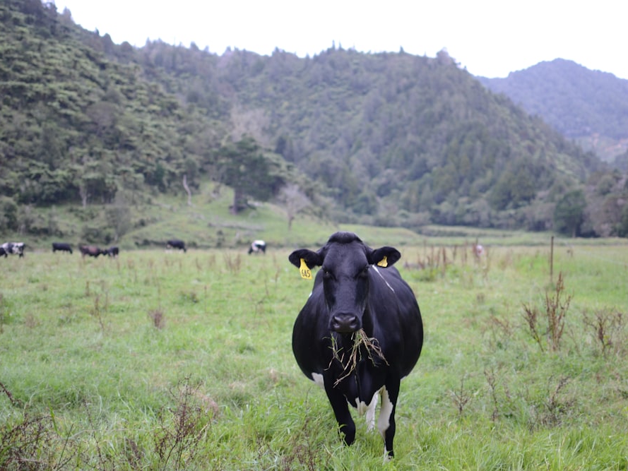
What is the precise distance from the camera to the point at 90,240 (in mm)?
34634

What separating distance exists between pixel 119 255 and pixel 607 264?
70.7 feet

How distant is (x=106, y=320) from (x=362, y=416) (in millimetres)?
5833

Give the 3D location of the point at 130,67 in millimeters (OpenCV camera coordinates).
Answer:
(-28602, -26183, 72874)

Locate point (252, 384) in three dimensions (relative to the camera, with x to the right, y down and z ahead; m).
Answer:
(-0.71, 1.72, 5.36)

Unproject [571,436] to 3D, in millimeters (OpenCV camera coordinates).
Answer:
(2138, 1670, 3809)

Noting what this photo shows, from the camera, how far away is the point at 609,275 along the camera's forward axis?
40.4 feet

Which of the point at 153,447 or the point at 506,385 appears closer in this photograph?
the point at 153,447

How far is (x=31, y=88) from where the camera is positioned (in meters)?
45.3

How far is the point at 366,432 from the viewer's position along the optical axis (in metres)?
3.99

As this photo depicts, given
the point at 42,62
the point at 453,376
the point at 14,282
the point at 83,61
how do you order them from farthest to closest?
the point at 83,61 → the point at 42,62 → the point at 14,282 → the point at 453,376

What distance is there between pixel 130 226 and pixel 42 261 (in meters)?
20.0

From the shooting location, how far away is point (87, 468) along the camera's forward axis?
3.06 meters

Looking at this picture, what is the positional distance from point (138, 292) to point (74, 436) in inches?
314

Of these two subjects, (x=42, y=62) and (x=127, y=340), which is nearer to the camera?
(x=127, y=340)

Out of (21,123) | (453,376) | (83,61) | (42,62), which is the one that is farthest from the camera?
(83,61)

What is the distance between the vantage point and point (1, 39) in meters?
47.1

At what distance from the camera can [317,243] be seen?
42033mm

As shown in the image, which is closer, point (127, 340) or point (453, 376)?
point (453, 376)

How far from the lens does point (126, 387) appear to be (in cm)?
513

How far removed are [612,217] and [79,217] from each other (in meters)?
39.7

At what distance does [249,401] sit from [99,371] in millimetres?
1957

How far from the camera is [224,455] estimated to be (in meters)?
3.38
